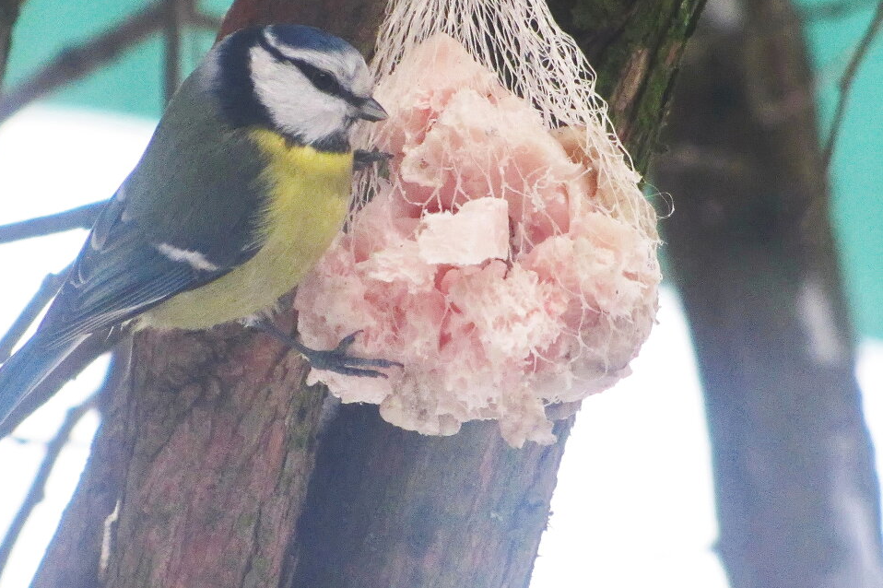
How much is the width of the pink fat block at (483, 260)? (Unit: metres) Roughly is fine. Leave out the unit.
0.07

In this picture, how far from the camera is the bird? (Unit: metres) Roughly is fine. Leave out the unit.
0.32

Looking at this photo, what's the depth of the pink fat block at (483, 260)? (Unit: metres) Roughly is fine. Leave out the unit.
0.27

